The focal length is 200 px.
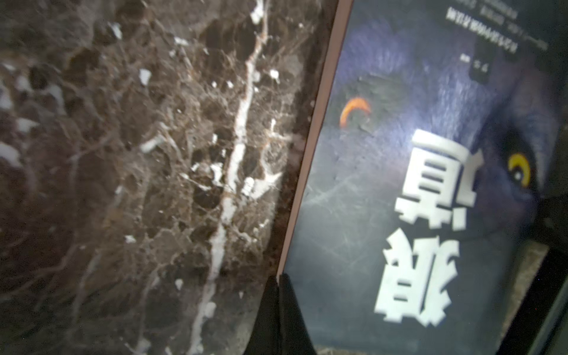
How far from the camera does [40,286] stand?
0.091 metres

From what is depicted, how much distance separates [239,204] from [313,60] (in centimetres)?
7.9

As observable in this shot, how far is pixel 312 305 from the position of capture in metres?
0.098

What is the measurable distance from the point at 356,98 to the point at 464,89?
0.059 m

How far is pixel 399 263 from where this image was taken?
0.104m

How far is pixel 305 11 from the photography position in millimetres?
100

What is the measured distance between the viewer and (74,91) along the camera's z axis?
0.284ft

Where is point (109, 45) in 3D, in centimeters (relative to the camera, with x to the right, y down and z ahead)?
(-7.4, -5.2, 8.7)

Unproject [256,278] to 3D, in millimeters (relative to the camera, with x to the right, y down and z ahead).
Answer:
(-11, 54, 107)

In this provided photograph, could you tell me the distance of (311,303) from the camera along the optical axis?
0.320ft

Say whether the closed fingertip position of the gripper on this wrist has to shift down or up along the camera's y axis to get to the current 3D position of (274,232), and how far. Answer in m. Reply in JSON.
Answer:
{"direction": "up", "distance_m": 0.021}

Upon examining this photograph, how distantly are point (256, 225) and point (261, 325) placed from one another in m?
0.046

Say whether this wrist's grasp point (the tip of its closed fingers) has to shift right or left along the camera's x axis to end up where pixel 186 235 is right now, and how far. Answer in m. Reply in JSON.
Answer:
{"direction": "left", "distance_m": 0.045}

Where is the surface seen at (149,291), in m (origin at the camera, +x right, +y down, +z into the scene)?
(-0.064, 0.056, 0.099)

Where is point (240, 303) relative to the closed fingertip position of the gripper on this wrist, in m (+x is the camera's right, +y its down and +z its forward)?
(-0.019, 0.015, 0.013)

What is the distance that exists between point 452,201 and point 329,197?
70 millimetres

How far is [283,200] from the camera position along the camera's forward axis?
4.19 inches

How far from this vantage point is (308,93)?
0.341 feet

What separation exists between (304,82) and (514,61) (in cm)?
11.0

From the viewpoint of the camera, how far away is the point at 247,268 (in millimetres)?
106

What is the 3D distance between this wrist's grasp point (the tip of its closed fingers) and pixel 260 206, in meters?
0.037

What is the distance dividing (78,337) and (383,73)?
18.6 centimetres
